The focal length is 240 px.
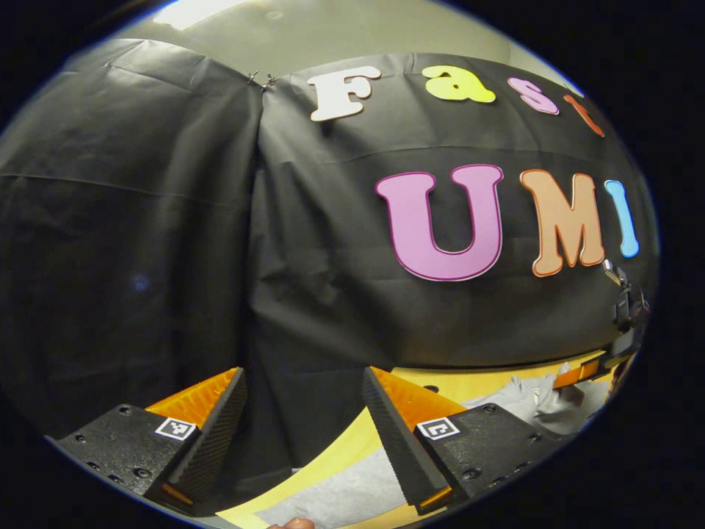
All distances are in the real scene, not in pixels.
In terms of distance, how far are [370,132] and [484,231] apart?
17.15 inches

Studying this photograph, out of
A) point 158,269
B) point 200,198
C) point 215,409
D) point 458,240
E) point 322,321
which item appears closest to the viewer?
point 215,409

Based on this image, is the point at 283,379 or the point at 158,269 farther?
the point at 283,379

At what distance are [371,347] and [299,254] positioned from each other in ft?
1.216

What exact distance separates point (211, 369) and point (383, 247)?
0.555 metres

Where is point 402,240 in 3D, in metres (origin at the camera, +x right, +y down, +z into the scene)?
(0.130, -0.068, 0.588)

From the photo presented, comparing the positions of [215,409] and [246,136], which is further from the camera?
[246,136]

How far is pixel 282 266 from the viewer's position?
63.3cm

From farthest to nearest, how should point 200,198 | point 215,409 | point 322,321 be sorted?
point 322,321
point 200,198
point 215,409

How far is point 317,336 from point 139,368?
1.567 feet

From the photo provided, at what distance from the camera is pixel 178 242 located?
0.369m

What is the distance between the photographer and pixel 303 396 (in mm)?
630

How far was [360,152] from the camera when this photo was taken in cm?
60.3

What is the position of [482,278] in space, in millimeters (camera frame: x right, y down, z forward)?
(334, 36, 531)

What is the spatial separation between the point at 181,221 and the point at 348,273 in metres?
0.435

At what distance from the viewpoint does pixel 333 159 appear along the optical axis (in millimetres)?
622

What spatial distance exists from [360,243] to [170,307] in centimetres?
48.4

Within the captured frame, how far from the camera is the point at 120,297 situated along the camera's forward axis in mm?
239

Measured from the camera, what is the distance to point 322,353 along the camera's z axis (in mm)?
642

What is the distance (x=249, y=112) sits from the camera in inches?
22.67

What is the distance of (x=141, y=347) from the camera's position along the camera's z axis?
26.3cm

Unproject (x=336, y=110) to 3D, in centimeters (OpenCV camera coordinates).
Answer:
(-2.1, -56.2, 60.7)

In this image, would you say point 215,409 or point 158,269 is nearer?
point 215,409
